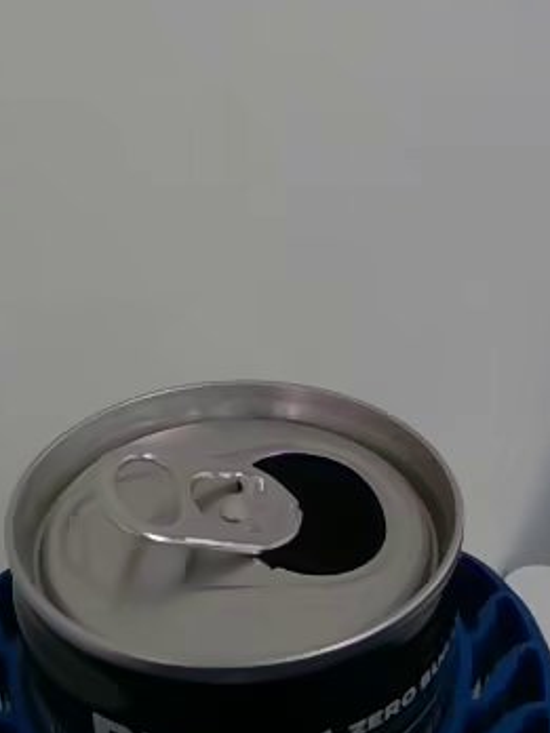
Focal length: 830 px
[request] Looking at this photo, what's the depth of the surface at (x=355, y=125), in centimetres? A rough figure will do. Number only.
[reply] 27
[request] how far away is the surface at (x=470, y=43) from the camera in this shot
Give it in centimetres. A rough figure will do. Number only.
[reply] 31
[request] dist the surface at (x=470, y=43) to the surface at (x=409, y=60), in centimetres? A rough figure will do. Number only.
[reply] 4
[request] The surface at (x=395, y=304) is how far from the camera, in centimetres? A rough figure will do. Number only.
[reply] 33
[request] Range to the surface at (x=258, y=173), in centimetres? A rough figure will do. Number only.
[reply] 25
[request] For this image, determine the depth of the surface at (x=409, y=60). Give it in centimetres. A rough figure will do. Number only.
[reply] 28
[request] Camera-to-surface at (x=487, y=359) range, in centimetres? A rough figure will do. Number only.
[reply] 43
